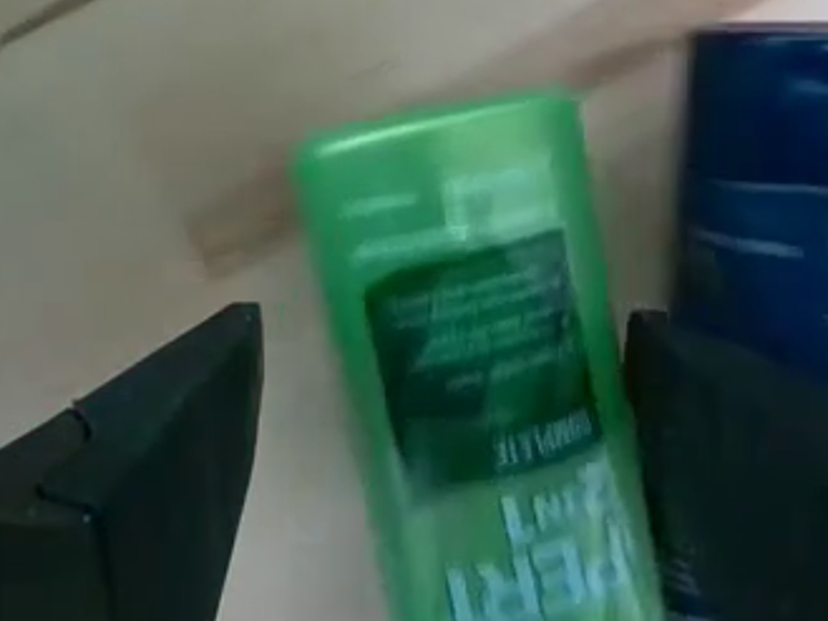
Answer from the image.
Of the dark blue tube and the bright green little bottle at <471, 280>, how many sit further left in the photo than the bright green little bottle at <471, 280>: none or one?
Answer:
none
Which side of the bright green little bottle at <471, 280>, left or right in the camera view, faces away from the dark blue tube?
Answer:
left
